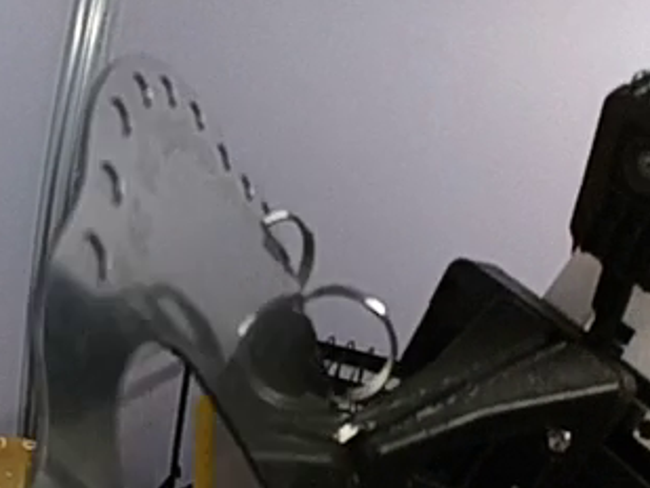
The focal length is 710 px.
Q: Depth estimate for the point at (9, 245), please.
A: 80.0 centimeters
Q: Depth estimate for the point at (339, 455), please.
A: 13.8 centimeters
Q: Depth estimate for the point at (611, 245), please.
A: 18.1 centimeters
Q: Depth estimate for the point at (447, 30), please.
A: 73.9 centimeters
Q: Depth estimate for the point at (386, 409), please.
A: 15.3 centimeters
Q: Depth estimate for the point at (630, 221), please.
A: 17.5 centimeters
